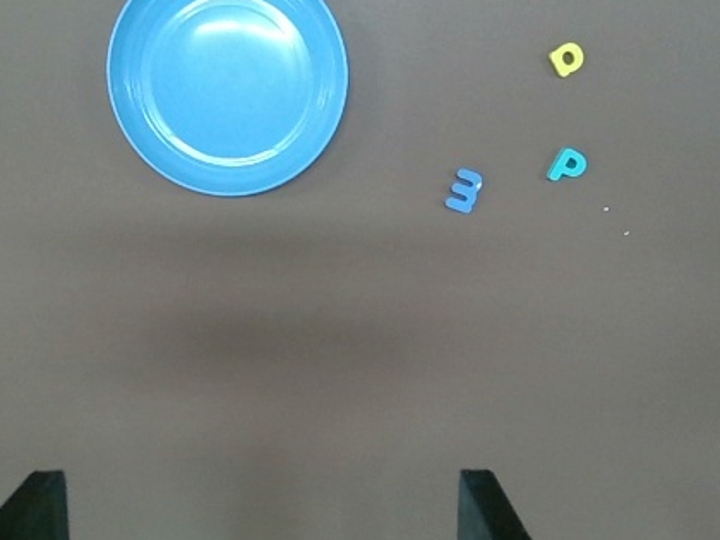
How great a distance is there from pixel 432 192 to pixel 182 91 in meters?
0.236

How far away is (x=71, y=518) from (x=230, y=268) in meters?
0.313

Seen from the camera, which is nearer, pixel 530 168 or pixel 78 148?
pixel 78 148

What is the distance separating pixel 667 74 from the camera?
0.586m

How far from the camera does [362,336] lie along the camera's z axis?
0.631 metres

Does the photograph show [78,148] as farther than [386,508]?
No

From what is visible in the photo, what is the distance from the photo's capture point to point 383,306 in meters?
0.624

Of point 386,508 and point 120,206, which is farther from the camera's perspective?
point 386,508

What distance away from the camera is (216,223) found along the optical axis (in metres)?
0.588

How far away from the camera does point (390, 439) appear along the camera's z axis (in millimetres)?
664

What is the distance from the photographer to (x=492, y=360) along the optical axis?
0.649 meters

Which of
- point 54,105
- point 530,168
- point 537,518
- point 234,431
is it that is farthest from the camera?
point 537,518

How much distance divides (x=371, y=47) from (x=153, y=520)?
0.506 metres

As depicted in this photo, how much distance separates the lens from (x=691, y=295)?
25.48 inches

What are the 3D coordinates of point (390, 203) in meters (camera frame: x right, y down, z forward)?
(0.026, -0.060, 0.597)

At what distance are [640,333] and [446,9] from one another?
1.157 feet

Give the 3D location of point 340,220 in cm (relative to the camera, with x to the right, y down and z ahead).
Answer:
(-1.8, -4.5, 59.8)

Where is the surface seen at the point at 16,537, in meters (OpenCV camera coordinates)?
(-0.064, 0.050, 0.121)

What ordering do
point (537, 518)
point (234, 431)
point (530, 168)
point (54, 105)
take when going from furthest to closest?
point (537, 518), point (234, 431), point (530, 168), point (54, 105)

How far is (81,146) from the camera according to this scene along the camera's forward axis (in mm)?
559

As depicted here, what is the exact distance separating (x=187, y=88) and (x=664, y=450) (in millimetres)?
576

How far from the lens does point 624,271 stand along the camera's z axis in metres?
0.635

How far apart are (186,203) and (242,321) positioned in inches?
4.80
